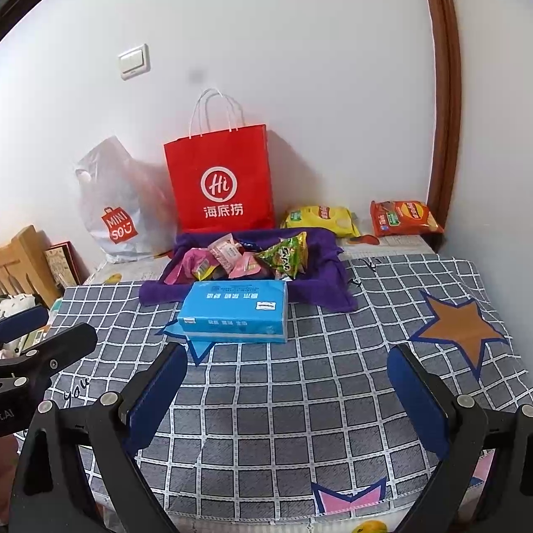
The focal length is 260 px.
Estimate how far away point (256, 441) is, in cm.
24.8
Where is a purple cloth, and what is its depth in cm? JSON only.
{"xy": [323, 286], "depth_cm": 41.7}
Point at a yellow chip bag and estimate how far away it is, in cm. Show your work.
Position in the image: (336, 219)
Opposite edges: (288, 213), (354, 224)
Span in pixels = √((354 - 288)² + (224 - 213)²) = 67 px
Actual span ≈ 16.5 cm
Distance = focal length × actual span / span in pixels = 260 × 16.5 / 67 = 64.0 cm
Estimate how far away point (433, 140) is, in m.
0.563
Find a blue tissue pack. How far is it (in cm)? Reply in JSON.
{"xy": [237, 311], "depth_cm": 34.9}
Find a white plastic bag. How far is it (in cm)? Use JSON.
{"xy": [125, 200], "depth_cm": 49.0}
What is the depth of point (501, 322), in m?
0.356
